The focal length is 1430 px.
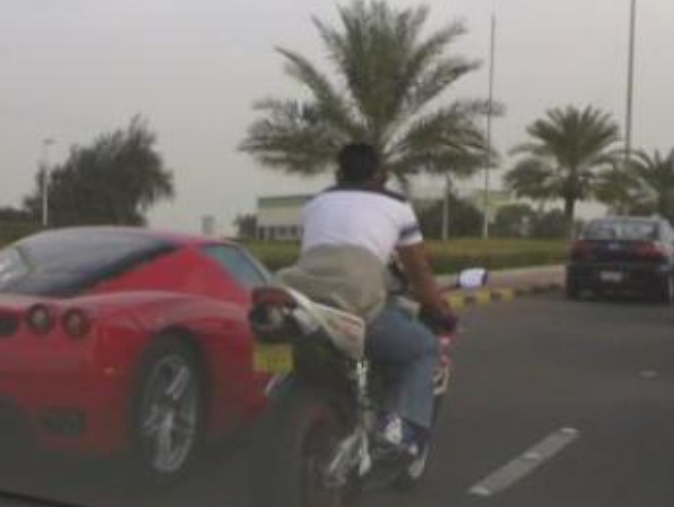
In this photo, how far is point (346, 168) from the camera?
6146 millimetres

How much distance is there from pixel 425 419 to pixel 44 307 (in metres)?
1.69

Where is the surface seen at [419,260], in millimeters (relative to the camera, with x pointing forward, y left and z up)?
(6020, -343, -30)

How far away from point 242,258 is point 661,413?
349 cm

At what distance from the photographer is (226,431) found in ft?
22.6

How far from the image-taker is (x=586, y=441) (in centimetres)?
837

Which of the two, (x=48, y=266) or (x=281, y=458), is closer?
(x=281, y=458)

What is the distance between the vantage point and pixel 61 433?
580 centimetres

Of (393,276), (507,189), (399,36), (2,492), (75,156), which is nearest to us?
(2,492)

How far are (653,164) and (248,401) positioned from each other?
44.0 metres

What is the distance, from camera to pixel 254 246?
545 inches

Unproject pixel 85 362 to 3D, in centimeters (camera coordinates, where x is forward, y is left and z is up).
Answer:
(577, 103, -44)

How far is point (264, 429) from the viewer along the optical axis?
5511 millimetres

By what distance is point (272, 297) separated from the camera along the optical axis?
5300 mm

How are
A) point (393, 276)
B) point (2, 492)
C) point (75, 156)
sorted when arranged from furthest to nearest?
point (75, 156) > point (393, 276) > point (2, 492)

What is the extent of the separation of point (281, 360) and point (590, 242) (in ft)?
58.4

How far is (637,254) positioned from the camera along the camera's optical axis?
72.6ft

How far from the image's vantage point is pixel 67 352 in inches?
227

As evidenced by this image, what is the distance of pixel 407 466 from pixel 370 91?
19.4m

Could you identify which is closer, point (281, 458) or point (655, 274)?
point (281, 458)

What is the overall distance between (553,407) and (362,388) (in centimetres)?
416

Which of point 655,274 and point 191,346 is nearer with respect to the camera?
point 191,346

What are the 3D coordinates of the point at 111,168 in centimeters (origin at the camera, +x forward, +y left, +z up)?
(2063, 327, 124)
